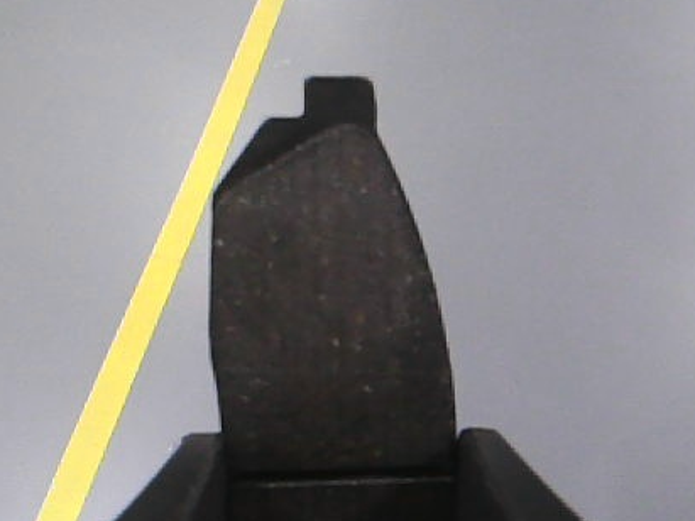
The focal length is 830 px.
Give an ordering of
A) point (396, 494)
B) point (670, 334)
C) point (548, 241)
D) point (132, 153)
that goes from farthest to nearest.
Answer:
point (132, 153) → point (548, 241) → point (670, 334) → point (396, 494)

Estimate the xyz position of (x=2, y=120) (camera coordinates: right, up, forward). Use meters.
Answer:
(-0.638, 0.258, 1.564)

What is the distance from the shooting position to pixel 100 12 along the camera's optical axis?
1.735 m

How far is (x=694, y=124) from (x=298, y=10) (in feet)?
2.622

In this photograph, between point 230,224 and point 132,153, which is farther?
point 132,153

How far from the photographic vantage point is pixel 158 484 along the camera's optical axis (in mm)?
101

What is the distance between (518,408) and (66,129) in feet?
3.114

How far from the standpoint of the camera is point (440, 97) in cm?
159.3

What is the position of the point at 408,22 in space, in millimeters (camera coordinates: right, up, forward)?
(123, 480, 1715)

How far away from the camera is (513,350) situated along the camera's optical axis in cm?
128.3

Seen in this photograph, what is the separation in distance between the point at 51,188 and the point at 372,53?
0.661m

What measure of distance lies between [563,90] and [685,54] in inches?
10.30

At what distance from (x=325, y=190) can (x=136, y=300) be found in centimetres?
127.9

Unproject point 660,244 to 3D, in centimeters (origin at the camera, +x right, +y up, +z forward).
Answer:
(51.5, 2.6, 139.4)

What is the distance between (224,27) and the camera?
170.8cm

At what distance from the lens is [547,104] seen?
1581 mm

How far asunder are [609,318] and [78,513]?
836 mm

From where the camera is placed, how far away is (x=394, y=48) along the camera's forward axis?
167.3 centimetres

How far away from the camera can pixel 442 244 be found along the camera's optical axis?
1392 millimetres

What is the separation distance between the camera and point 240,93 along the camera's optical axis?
160.4 cm

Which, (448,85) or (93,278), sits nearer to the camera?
(93,278)

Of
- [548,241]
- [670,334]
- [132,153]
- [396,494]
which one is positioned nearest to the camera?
[396,494]

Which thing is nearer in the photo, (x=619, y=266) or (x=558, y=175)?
(x=619, y=266)
